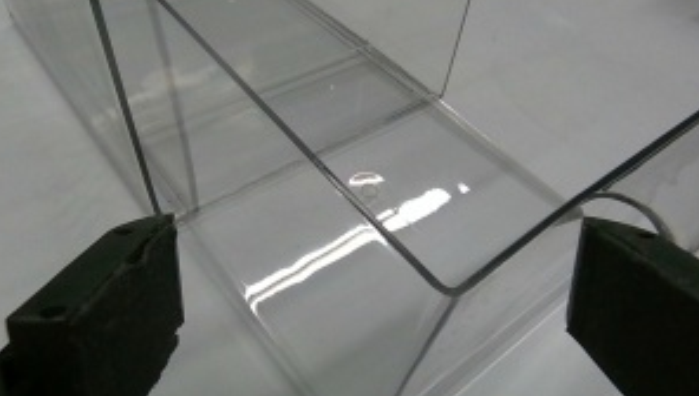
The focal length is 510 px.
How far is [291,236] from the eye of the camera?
201 mm

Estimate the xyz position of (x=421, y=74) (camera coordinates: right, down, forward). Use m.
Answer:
(0.036, -0.063, 0.267)

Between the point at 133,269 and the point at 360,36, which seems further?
the point at 360,36

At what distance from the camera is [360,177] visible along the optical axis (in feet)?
0.742

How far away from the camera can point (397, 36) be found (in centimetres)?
26.4

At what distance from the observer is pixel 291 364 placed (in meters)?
0.165

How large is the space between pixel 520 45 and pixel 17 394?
31.0 cm

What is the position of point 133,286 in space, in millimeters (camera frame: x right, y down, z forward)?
(-34, 14, 78)

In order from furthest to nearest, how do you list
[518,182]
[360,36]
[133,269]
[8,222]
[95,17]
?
[360,36]
[518,182]
[8,222]
[95,17]
[133,269]

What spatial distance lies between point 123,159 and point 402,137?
12.6cm

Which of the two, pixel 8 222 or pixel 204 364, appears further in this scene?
pixel 8 222

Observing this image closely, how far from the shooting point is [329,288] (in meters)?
0.186

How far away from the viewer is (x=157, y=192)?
19.2 cm

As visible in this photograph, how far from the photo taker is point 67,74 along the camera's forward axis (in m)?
0.211

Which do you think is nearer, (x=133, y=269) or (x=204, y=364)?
(x=133, y=269)

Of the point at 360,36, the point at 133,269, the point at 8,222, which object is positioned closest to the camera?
the point at 133,269

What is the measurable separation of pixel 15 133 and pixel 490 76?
23.9 cm

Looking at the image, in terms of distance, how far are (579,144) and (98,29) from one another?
0.219 meters

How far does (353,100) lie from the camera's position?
0.261 meters

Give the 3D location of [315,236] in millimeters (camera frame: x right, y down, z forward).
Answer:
(-14, 15, 202)

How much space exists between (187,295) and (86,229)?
0.169 feet

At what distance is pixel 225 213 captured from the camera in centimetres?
20.5

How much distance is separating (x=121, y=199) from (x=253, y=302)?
73 mm
